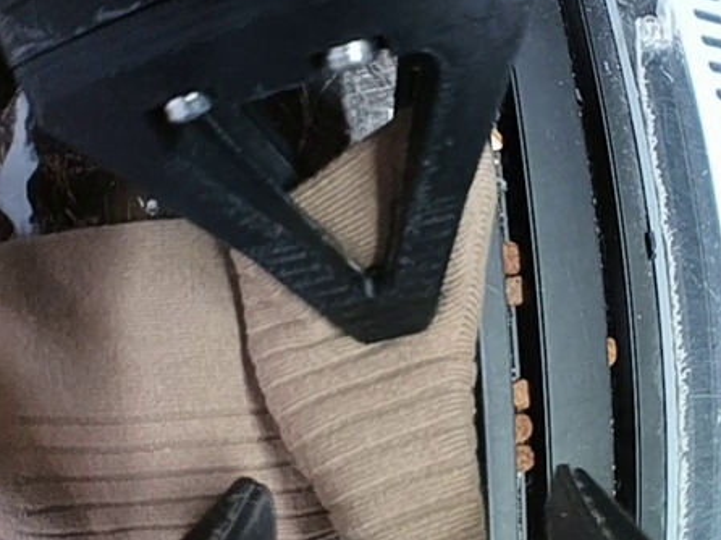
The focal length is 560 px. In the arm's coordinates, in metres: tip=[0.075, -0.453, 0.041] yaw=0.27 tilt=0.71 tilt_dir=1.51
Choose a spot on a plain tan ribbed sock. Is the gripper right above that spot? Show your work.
Plain tan ribbed sock: pixel (86, 405)
Where the gripper would land: (399, 492)
Error right in the image: about -0.067 m
Error up in the image: about 0.014 m
Image right, in the arm's axes = (cos(yaw), sin(yaw)) = (cos(0.27), sin(0.27)) = (0.964, 0.267)
Image up, in the arm's axes = (-sin(yaw), cos(yaw)) = (-0.267, 0.964)
Move = error right * image right + error up * image up = -0.067 * (0.964, 0.267) + 0.014 * (-0.267, 0.964) = (-0.068, -0.004) m
Target = tip + move = (0.075, -0.453) + (-0.068, -0.004) = (0.007, -0.457) m
Distance to move = sqrt((-0.068)^2 + (-0.004)^2) = 0.068 m
Lined up (within 0.02 m)? 0.068 >= 0.02, so no
